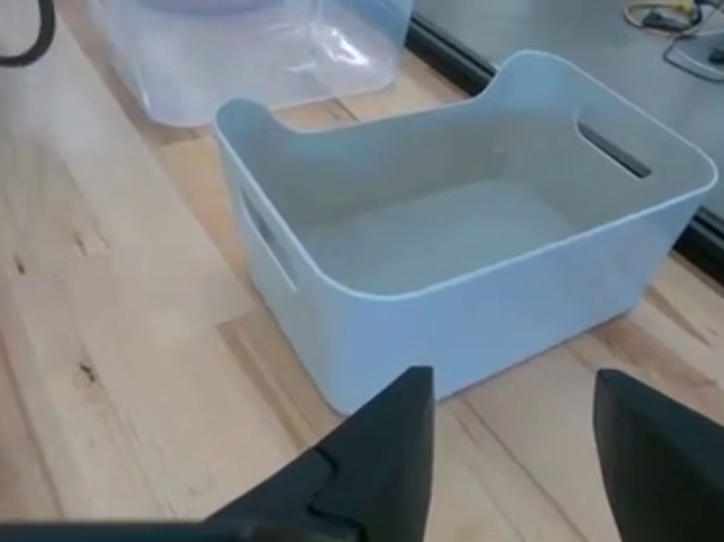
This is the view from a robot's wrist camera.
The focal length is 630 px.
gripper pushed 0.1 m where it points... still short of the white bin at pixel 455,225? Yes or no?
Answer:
Yes
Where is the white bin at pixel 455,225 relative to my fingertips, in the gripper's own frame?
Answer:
0.011 m left, 0.038 m down, 0.250 m forward
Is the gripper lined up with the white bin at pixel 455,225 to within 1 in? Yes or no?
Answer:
No
